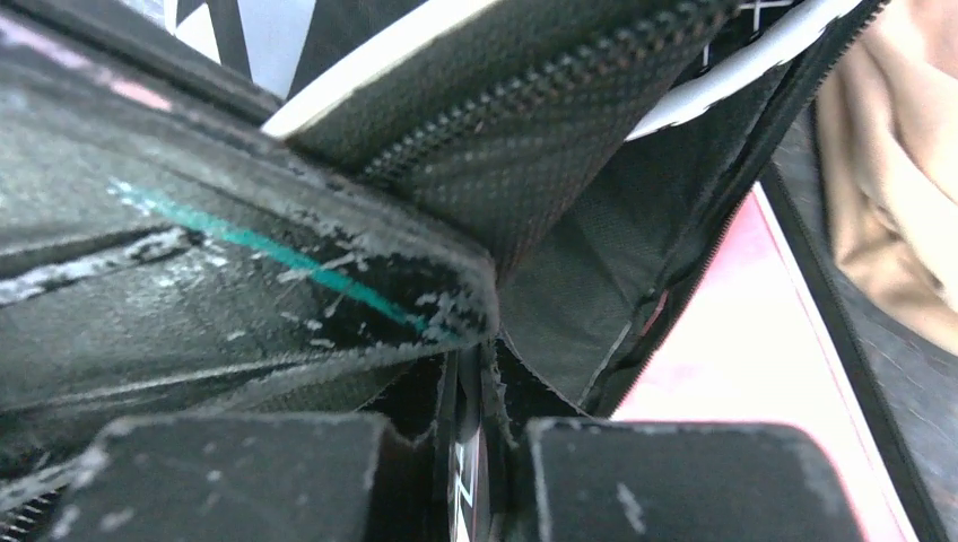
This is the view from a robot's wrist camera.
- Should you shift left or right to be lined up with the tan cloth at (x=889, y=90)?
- right
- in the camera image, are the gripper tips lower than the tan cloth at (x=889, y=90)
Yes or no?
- yes
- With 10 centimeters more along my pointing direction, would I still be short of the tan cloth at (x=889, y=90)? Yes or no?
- no
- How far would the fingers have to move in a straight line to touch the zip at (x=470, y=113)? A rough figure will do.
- 4 inches
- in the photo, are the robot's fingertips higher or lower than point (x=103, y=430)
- higher
